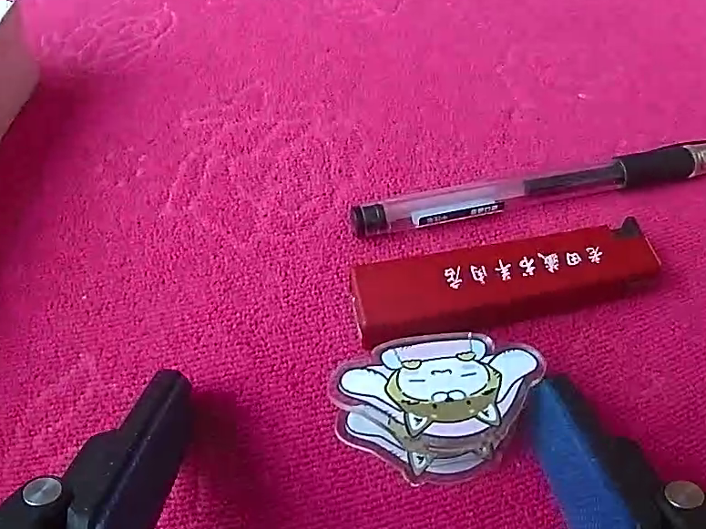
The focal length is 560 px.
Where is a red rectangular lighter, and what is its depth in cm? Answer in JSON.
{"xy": [470, 288], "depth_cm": 12.5}
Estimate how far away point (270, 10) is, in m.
0.22
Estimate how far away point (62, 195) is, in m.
0.16
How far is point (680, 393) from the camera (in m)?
0.12
